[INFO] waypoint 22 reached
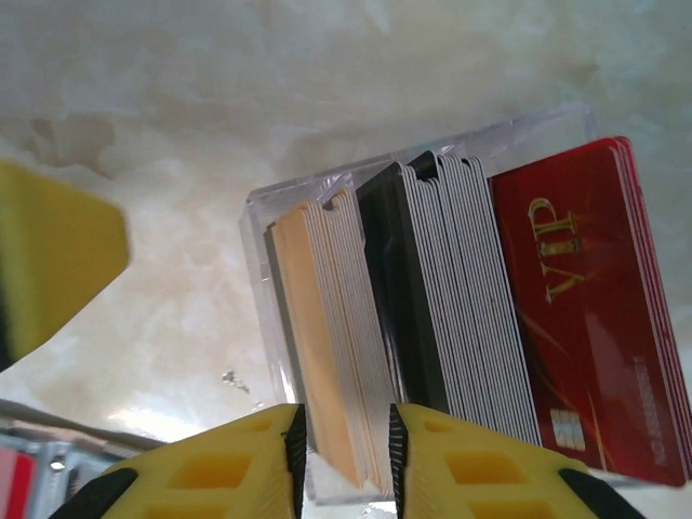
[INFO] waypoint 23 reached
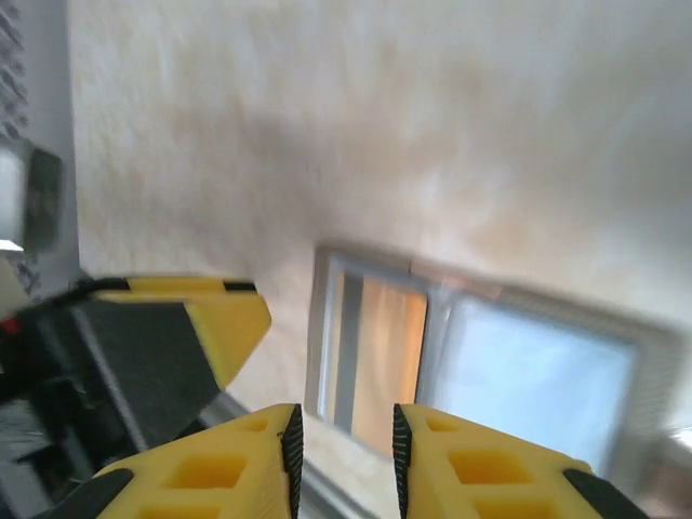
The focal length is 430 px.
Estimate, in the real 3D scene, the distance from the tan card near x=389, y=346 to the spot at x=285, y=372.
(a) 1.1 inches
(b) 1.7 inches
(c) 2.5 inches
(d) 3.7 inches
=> (d) 3.7 inches
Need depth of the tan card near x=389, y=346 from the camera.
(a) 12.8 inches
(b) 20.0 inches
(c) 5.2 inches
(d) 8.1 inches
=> (d) 8.1 inches
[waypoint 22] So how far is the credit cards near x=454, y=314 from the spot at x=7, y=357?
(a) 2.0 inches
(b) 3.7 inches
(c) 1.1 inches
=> (b) 3.7 inches
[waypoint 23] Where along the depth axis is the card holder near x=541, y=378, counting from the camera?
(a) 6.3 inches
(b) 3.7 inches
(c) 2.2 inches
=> (a) 6.3 inches
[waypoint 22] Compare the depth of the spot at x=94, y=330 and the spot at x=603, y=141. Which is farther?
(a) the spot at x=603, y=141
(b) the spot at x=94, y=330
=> (b) the spot at x=94, y=330
